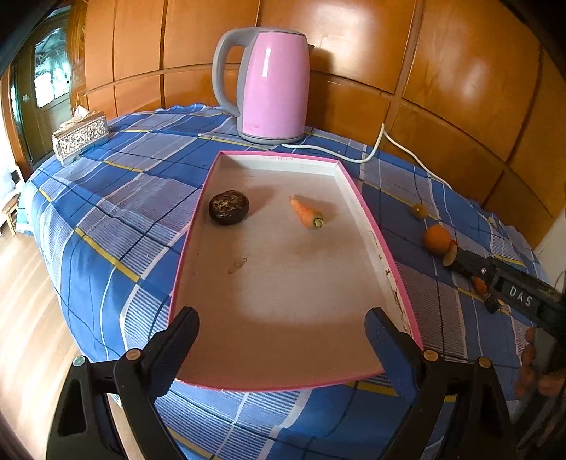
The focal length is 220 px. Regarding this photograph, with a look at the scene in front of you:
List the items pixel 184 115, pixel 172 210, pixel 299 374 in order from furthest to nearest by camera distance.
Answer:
pixel 184 115 > pixel 172 210 > pixel 299 374

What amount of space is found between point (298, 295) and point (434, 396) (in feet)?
0.471

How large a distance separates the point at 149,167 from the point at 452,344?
1.636 ft

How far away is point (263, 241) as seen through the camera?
21.9 centimetres

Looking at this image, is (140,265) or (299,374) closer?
(299,374)

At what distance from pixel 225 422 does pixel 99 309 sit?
0.556ft

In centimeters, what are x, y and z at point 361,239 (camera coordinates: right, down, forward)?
(9.2, -0.8, 23.8)

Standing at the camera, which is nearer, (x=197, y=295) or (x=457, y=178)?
(x=197, y=295)

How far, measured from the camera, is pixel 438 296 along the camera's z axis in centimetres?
20.5

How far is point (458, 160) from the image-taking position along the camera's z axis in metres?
0.395

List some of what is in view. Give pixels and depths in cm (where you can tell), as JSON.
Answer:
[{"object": "dark round fruit", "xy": [228, 207], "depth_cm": 21.5}, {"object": "patterned tissue box", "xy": [80, 136]}, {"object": "small carrot", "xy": [306, 212], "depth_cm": 23.2}, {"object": "pink-rimmed white tray", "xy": [283, 161], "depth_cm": 30.7}, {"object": "pink kettle", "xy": [272, 85], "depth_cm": 30.5}]

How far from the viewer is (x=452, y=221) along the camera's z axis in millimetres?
328

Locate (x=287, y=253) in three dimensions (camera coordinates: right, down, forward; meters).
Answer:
(0.006, 0.007, 0.212)

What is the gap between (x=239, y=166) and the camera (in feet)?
1.002

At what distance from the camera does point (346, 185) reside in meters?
0.281

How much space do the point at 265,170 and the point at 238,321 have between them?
0.753ft

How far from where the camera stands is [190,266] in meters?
0.177

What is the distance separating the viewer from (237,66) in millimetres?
444
